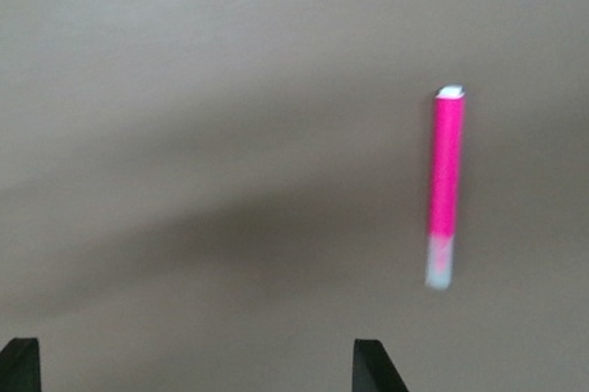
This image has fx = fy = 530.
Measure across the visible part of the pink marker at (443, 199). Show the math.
True span ≈ 13.8 cm
Opposite edges: (439, 288), (450, 87)
Apparent span = √((450 - 439)² + (288 - 87)²) = 201 px
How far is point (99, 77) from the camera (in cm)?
32.3
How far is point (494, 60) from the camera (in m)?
0.332
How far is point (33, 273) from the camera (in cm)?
34.8
